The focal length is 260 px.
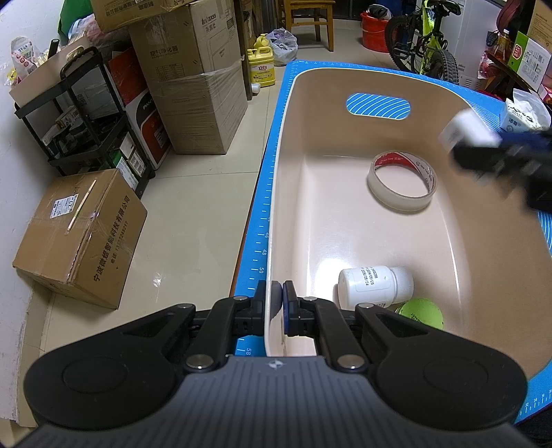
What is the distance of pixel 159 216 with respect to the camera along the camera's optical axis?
87.0 cm

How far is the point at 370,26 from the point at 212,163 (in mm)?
1732

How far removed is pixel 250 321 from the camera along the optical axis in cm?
9.2

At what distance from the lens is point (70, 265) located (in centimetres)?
51.0

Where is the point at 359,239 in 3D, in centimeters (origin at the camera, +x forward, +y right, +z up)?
(25.1, 8.5, -1.4)

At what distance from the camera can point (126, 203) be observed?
73.7 centimetres

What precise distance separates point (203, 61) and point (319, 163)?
63.5 centimetres

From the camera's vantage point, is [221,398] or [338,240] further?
[338,240]

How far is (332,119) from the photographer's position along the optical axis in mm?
280

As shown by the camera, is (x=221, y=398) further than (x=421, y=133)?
No

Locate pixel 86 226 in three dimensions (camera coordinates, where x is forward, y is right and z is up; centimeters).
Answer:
(57.7, -52.3, -0.5)

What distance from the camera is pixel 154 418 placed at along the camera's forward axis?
0.122 feet

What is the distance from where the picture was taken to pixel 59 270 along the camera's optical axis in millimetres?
503

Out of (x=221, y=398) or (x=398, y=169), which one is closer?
(x=221, y=398)

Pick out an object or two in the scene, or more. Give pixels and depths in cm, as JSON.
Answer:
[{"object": "floor carton", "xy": [79, 234], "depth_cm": 56.2}]

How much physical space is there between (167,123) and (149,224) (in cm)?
40.3

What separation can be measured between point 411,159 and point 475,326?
217 mm

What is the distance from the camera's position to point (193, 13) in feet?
1.725
